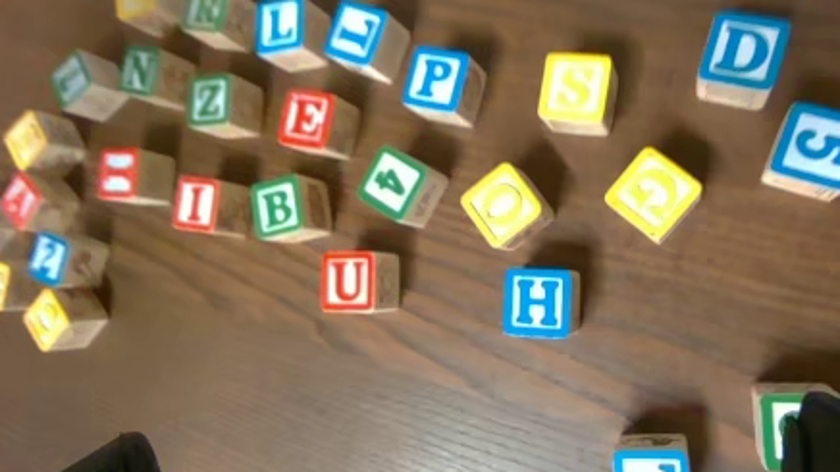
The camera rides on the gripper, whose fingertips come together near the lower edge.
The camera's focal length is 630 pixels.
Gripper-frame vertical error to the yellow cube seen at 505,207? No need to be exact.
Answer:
It's 38 mm down.
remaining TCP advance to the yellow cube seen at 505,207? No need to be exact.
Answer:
199 mm along the approach axis.
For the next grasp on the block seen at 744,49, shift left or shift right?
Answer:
Right, judging by the image.
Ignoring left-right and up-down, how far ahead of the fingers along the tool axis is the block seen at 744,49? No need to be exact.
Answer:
Around 198 mm forward.
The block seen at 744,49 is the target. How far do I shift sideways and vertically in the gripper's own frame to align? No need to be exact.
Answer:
Go 120 mm right and 34 mm up.
